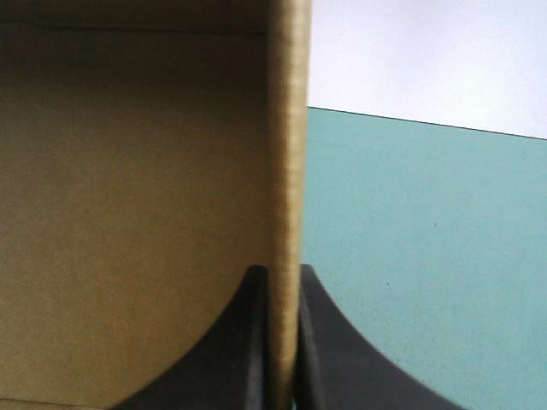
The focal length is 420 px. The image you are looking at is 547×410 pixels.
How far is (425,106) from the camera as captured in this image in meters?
0.532

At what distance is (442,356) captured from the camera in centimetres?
38.7

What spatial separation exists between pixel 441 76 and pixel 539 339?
320 millimetres

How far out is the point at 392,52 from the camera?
0.548 m

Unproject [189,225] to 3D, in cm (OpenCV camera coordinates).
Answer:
(-3.6, 1.7, 18.2)

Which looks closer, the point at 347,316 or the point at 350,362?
the point at 350,362

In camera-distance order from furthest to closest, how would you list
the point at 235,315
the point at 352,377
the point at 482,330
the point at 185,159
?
the point at 482,330, the point at 185,159, the point at 235,315, the point at 352,377

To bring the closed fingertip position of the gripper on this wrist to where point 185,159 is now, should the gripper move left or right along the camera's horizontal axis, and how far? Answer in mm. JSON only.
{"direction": "left", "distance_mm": 38}

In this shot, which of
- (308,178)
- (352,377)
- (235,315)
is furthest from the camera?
(308,178)

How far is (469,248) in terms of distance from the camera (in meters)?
0.440

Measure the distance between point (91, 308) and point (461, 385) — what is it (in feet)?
1.086

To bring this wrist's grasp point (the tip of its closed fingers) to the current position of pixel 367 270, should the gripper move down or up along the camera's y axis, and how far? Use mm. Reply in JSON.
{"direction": "down", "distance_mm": 54}

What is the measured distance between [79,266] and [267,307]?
128mm

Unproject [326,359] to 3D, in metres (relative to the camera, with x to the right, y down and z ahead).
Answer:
(0.009, 0.030, 0.074)

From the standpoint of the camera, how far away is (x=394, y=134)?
0.515 m

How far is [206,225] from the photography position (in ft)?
0.597

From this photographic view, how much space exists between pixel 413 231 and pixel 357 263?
0.071 metres

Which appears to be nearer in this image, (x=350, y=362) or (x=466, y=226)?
(x=350, y=362)

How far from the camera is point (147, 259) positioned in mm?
185

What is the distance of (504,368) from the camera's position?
381mm

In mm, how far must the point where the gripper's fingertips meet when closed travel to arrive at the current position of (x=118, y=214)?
93

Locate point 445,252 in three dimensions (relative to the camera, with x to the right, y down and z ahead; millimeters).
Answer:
(178, 69, 438)

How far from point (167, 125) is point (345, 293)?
0.296m

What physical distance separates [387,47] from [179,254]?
0.460 m

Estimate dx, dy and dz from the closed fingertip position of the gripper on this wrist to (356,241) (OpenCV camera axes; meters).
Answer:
(0.087, 0.027, 0.322)

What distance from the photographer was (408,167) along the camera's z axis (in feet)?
1.608

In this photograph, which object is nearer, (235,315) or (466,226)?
(235,315)
